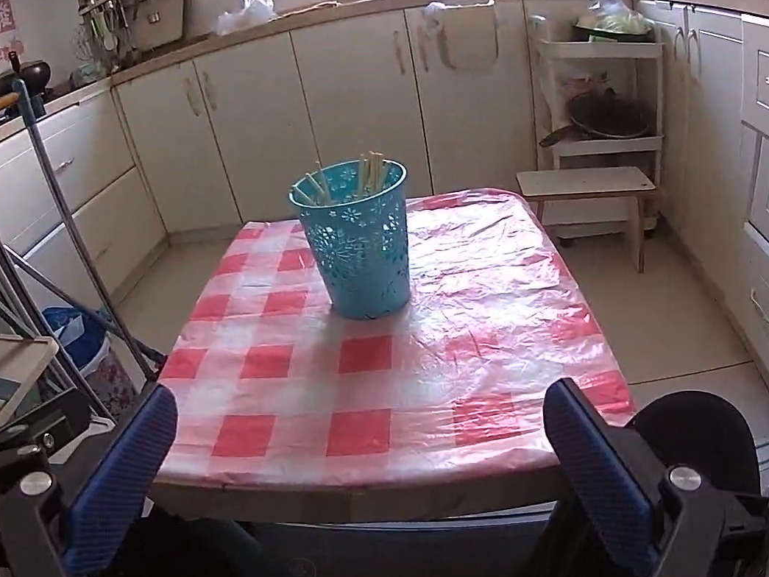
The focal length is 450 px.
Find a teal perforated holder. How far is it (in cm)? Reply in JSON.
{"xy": [356, 241], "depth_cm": 47.7}
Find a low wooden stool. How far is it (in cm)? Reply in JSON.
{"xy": [586, 188], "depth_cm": 107.0}
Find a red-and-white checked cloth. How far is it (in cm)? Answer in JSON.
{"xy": [395, 358], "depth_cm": 47.5}
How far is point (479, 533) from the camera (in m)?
0.647
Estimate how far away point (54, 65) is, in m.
1.683
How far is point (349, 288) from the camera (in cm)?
51.9
